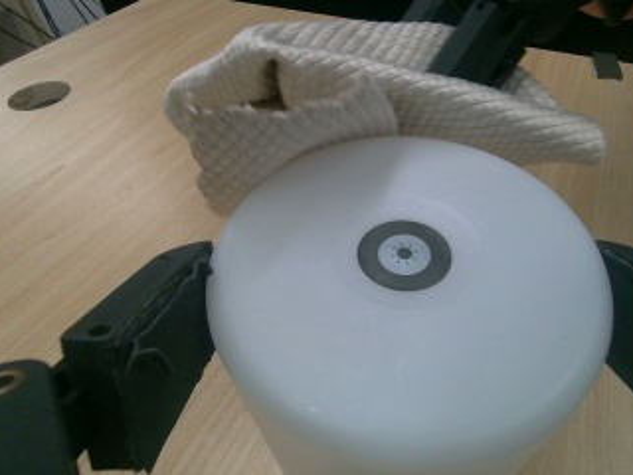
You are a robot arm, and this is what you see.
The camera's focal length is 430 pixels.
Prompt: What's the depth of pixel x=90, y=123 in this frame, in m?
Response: About 0.360 m.

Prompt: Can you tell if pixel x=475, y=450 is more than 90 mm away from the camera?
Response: no

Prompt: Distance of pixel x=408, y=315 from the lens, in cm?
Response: About 6.8 cm.

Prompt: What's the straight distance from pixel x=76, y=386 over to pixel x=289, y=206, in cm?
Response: It's about 4.6 cm.

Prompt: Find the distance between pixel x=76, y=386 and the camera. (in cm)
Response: Depth: 6.4 cm.

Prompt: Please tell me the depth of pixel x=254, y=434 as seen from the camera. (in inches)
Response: Estimated at 7.2 in.

